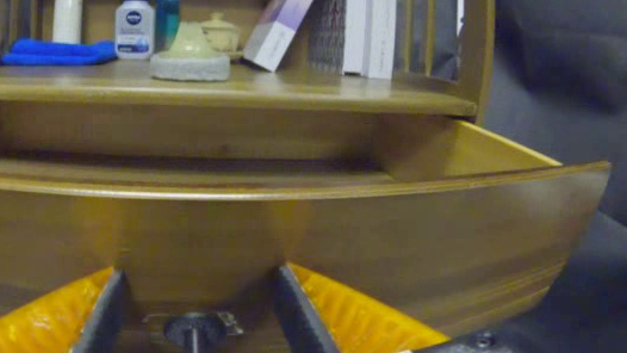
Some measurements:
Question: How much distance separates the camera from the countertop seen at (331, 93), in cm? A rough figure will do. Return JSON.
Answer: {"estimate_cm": 32}

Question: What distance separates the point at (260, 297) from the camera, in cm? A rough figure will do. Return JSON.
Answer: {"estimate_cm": 15}

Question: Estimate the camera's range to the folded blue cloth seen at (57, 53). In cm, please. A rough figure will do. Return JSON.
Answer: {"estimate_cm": 38}

